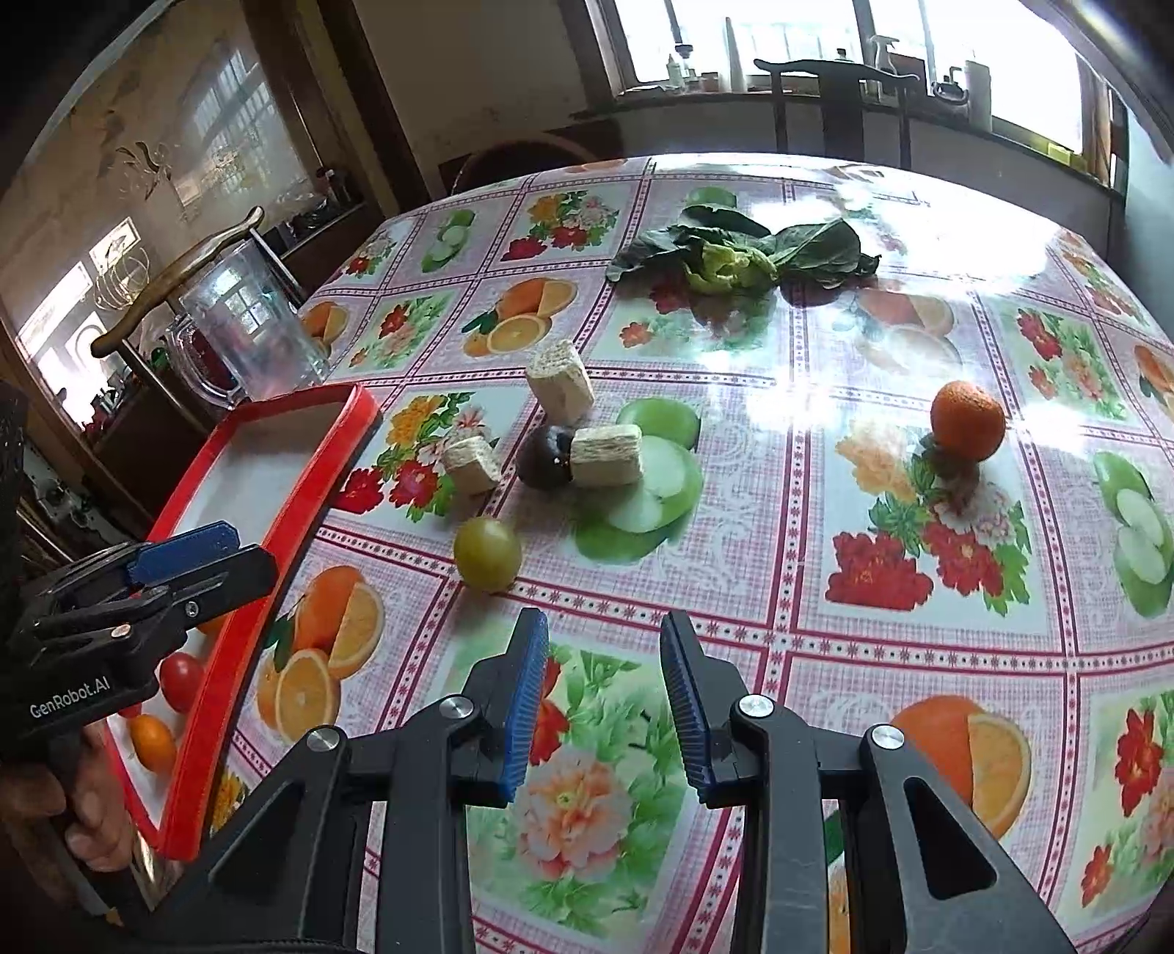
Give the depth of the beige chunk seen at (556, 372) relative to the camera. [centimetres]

19cm

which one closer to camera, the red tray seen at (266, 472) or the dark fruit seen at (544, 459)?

The dark fruit

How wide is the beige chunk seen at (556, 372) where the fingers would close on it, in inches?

1in

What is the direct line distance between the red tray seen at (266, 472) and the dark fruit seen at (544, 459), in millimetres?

237mm

